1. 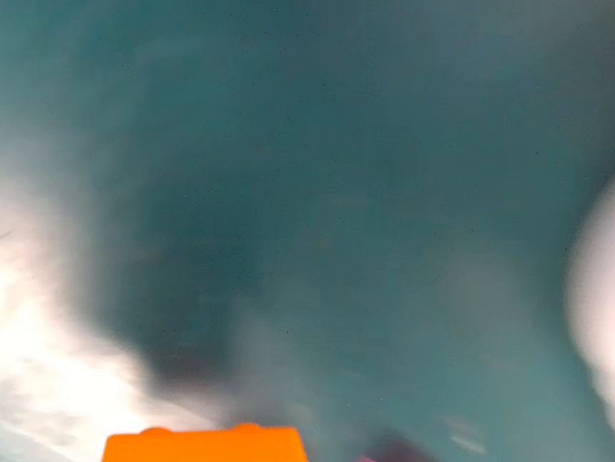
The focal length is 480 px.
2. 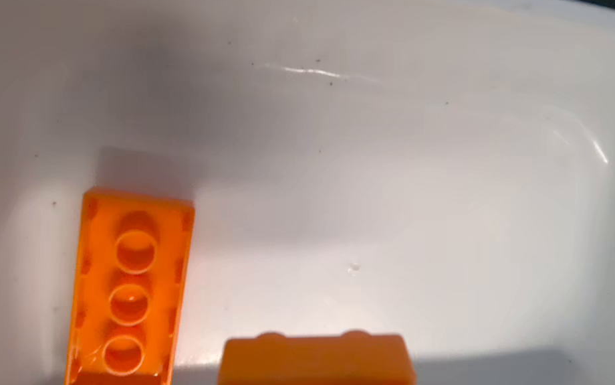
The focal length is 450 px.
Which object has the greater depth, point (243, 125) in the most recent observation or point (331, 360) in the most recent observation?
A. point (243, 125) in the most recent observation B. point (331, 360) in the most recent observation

A

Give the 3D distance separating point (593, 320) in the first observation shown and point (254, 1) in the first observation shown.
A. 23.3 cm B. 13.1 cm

B

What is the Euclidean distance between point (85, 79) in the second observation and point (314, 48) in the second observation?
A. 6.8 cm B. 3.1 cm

A

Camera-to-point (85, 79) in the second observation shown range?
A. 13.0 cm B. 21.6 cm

A

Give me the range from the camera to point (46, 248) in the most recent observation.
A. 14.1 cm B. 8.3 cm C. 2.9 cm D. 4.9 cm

A

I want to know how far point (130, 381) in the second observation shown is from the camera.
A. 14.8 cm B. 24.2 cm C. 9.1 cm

A

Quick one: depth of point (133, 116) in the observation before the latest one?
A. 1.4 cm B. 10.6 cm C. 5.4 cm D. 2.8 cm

B

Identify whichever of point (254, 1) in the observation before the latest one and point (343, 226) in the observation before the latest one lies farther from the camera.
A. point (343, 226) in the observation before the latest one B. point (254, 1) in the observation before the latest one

A

